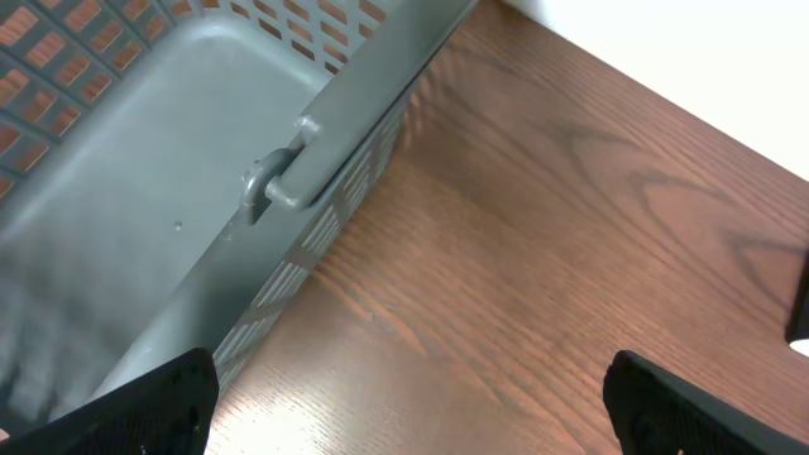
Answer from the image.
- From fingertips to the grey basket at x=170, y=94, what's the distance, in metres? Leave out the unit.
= 0.402
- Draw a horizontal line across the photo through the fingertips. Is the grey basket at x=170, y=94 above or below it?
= above
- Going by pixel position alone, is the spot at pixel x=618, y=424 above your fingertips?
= no
